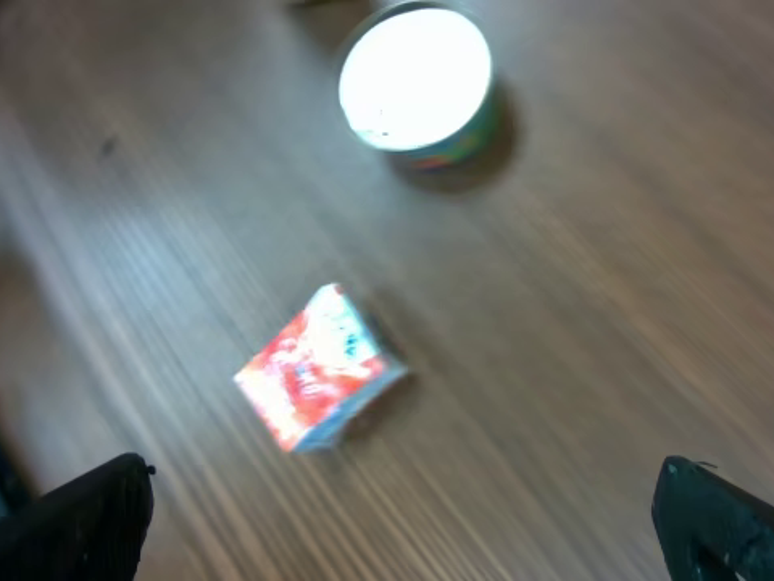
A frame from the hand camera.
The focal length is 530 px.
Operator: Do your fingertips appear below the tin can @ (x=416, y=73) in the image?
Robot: yes
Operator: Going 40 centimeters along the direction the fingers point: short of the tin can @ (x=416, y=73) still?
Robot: no
